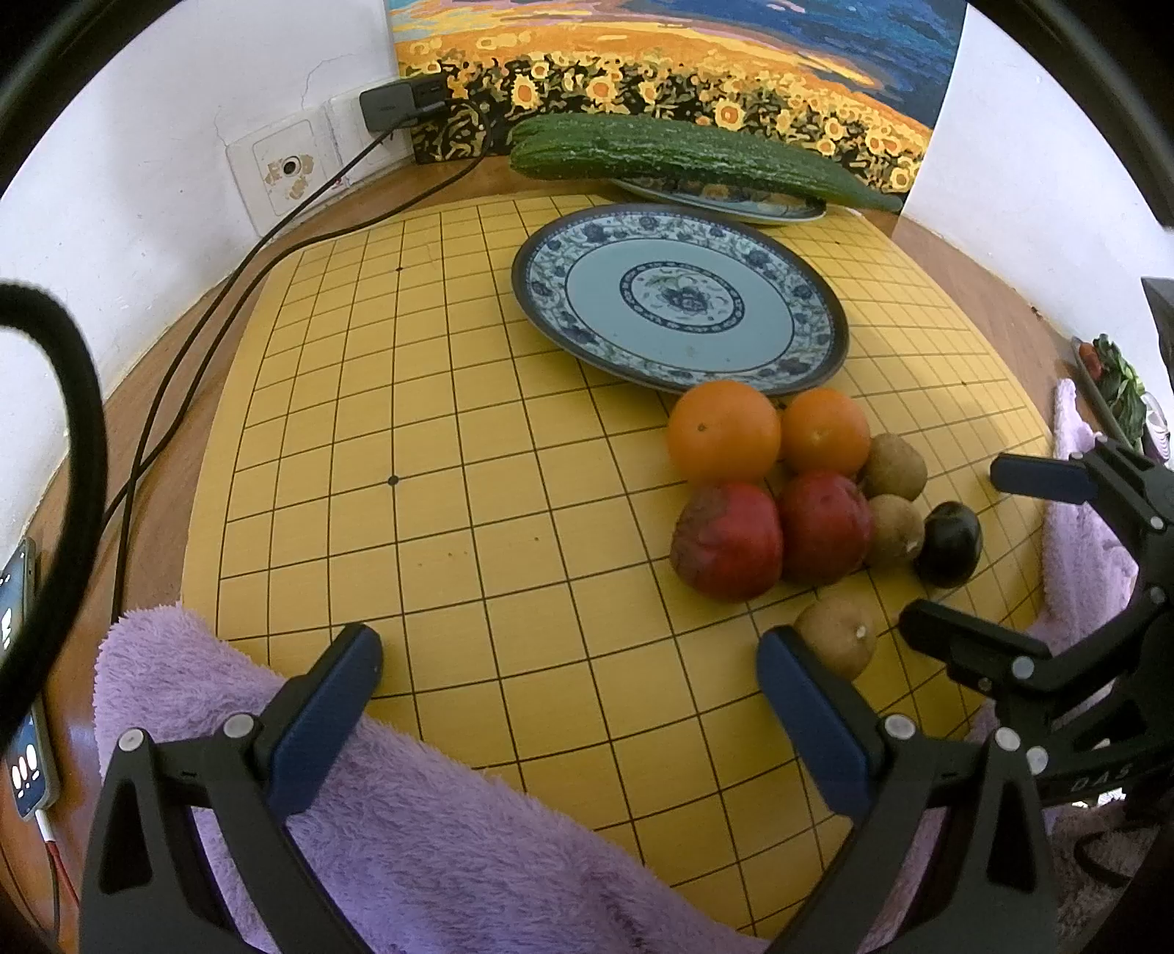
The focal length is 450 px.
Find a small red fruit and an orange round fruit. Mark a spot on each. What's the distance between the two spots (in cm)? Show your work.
Small red fruit: at (727, 538), depth ≈ 9.8 cm
Orange round fruit: at (723, 428), depth ≈ 11.2 cm
Gap in the image plane ≈ 2.8 cm
Depth gap = 11.2 - 9.8 = 1.4 cm
Total distance = √(gap in the image plane² + depth gap²) = √(2.8² + 1.4²) = 3.1 cm
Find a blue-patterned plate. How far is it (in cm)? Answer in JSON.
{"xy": [670, 299], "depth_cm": 17.7}
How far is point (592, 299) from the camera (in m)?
0.176
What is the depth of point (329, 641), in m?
0.112
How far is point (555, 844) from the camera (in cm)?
7.6
